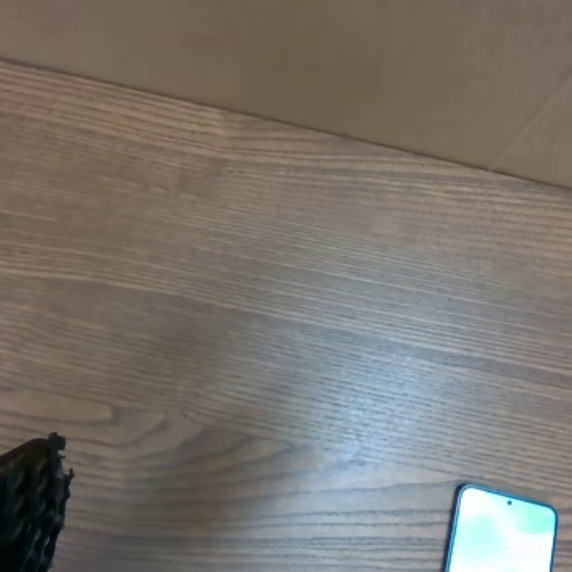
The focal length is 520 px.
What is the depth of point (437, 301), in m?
0.415
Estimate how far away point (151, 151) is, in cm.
42.3
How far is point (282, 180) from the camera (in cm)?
42.7
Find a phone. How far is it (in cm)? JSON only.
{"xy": [504, 529], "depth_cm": 37.1}
